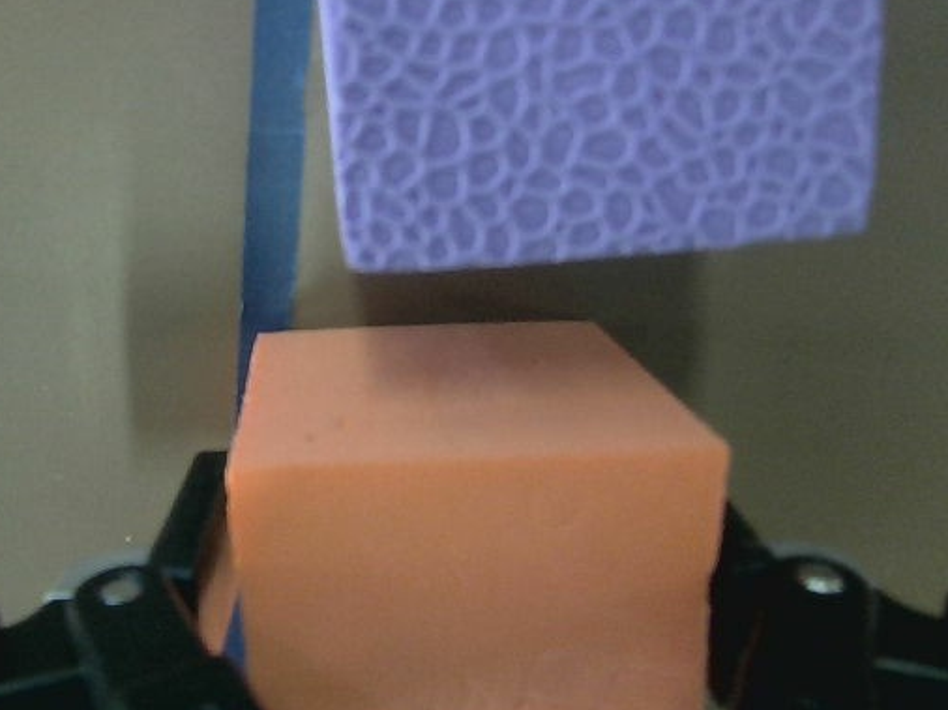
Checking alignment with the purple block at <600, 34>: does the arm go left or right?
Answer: right
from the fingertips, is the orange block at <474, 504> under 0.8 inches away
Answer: no
